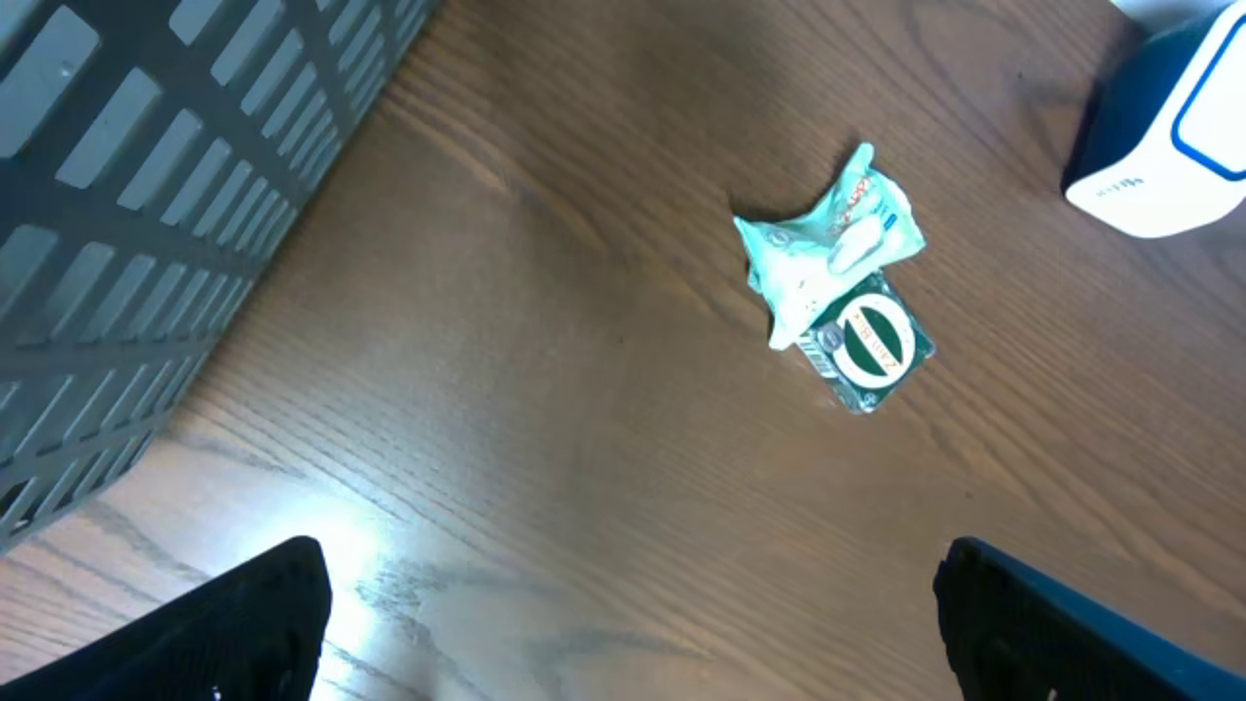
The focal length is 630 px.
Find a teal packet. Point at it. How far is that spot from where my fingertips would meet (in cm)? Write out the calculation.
Where the fingertips would meet: pixel (622, 576), depth ≈ 9.5 cm
Teal packet: pixel (867, 343), depth ≈ 37.6 cm
Forward = object depth - fingertip depth = 37.6 - 9.5 = 28.1 cm
Right of the fingertips ≈ 14.3 cm
Down from the fingertips ≈ -3.9 cm
Total distance = √(forward² + right² + down²) = √(28.1² + 14.3² + (-3.9)²) = 31.8 cm
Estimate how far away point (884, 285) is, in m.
0.377
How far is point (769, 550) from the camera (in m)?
0.386
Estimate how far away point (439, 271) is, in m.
0.340
